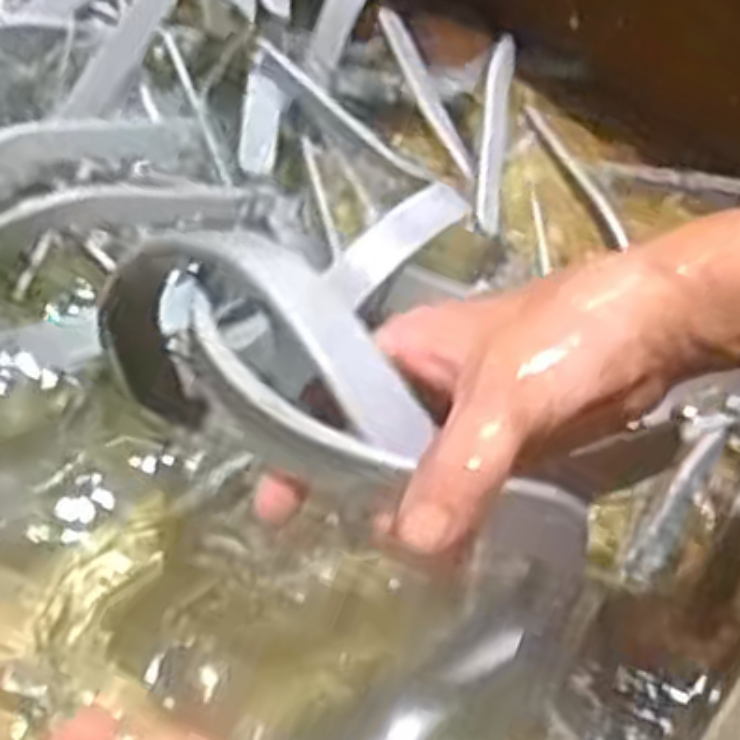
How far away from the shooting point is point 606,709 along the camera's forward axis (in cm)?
57.9

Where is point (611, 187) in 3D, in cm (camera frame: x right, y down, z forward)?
(14.4, -10.9, 76.7)

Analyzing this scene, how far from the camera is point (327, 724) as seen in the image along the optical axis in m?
0.591

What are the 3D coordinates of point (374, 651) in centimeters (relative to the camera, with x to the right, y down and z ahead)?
(0.2, 12.3, 59.4)

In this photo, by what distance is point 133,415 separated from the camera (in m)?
0.673

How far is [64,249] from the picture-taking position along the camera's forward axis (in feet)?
2.249

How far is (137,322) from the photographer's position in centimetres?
68.2

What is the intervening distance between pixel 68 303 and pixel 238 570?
178 mm

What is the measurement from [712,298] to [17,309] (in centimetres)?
40.8

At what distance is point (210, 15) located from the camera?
32.15 inches

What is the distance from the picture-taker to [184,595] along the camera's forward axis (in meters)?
0.598

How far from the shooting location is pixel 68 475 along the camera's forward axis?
0.642 m

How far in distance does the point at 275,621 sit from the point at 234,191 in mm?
239

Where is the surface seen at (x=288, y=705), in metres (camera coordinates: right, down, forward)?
(-0.035, 0.145, 0.594)

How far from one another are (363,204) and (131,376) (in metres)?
0.163

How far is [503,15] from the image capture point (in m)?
0.848

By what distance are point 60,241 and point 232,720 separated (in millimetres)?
261
